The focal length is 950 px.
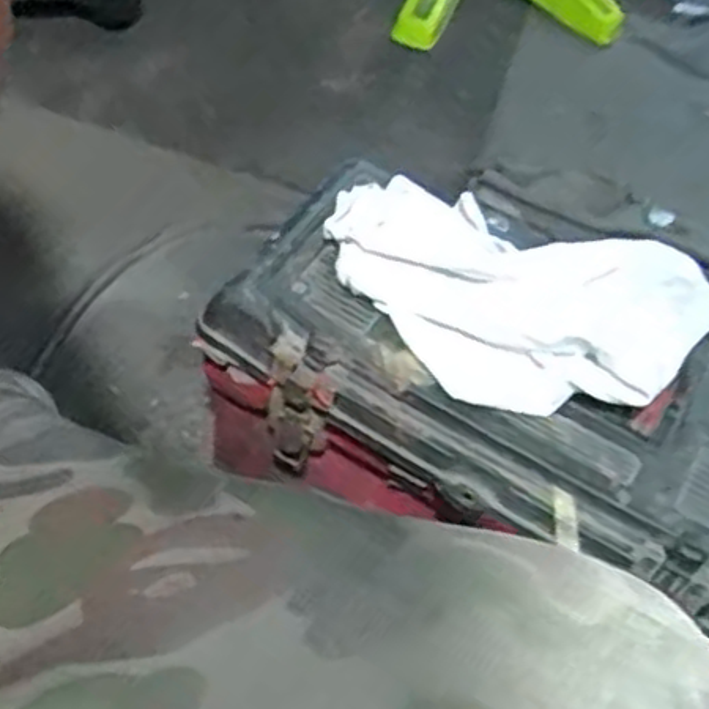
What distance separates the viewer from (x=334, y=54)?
1159 millimetres

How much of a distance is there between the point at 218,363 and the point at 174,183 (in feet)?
1.244

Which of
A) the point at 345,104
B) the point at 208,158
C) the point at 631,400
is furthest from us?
the point at 345,104

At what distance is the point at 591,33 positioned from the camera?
51.23 inches

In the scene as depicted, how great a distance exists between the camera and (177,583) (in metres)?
0.209

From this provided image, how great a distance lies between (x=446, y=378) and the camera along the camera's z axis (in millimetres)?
590

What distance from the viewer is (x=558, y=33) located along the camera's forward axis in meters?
1.298

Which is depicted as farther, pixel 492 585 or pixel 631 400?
pixel 631 400

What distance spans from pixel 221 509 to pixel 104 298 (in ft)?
2.264

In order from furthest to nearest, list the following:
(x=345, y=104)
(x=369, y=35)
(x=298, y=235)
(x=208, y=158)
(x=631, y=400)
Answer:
(x=369, y=35)
(x=345, y=104)
(x=208, y=158)
(x=298, y=235)
(x=631, y=400)

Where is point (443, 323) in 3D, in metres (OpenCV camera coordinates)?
(0.055, -0.019, 0.607)

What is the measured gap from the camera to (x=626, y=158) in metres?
1.059

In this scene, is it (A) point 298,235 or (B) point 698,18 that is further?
(B) point 698,18

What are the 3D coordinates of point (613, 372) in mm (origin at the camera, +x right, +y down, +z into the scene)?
(154, 11, 582)

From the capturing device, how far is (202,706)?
7.06 inches

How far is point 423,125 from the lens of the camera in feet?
3.733

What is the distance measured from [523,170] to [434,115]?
13.1 centimetres

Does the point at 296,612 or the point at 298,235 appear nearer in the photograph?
the point at 296,612

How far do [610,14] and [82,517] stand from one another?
1.218 metres

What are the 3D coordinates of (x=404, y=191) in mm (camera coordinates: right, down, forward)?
(34, -114, 678)

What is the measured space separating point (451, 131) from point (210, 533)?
3.172 ft

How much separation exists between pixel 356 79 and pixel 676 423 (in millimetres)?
650

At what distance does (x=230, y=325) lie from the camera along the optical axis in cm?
61.2
